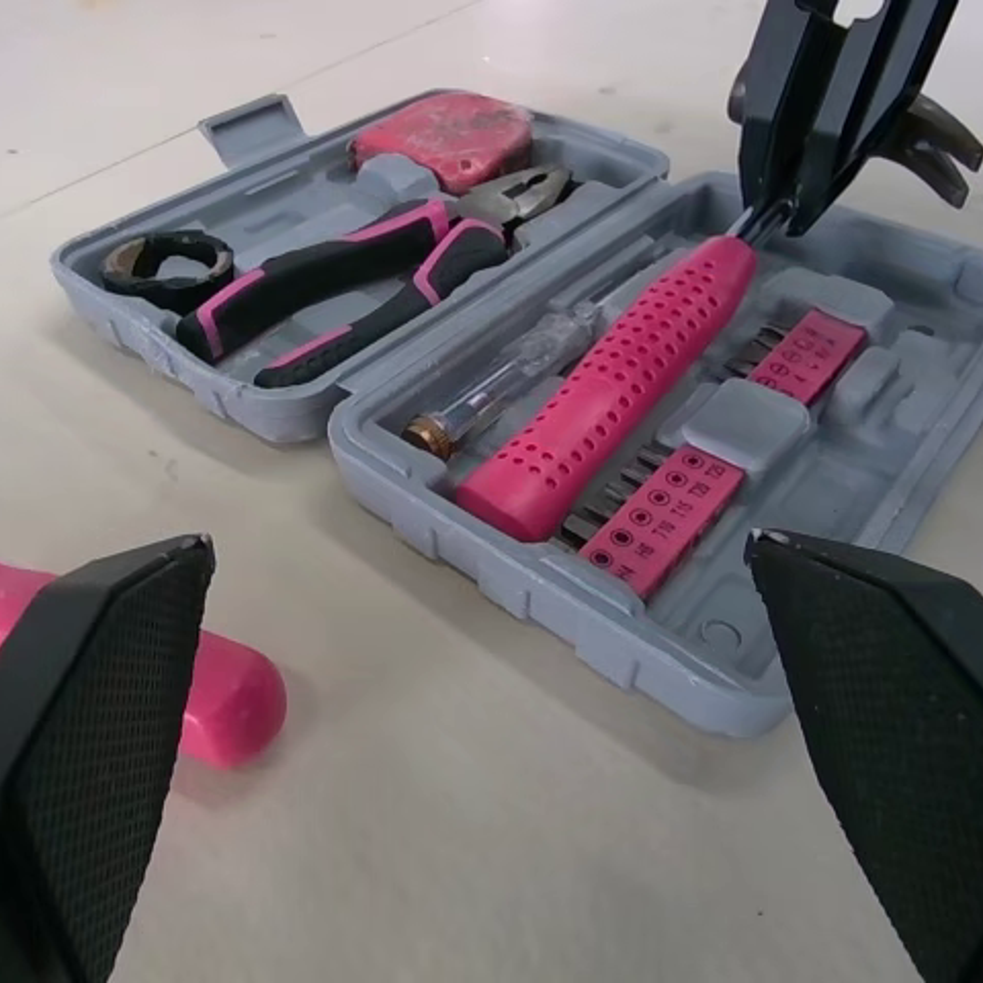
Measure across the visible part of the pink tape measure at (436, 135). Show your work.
Actual span ≈ 6.3 cm
Edge pixels: (380, 121), (525, 159)
Apparent span = √((525 − 380)² + (159 − 121)²) = 150 px
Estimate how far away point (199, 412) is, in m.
0.234
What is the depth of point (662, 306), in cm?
21.1
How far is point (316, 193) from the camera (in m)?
0.309
